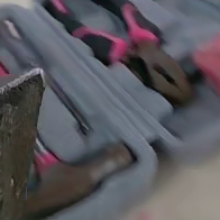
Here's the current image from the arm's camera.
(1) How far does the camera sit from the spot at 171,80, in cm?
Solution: 26.3 centimeters
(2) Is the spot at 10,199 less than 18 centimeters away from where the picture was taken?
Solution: yep
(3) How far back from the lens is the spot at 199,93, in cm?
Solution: 26.0 centimeters
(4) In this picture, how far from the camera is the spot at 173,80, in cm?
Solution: 26.3 centimeters
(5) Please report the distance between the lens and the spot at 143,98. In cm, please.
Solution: 25.6 centimeters
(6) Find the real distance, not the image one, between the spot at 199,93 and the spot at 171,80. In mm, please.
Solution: 19 millimeters
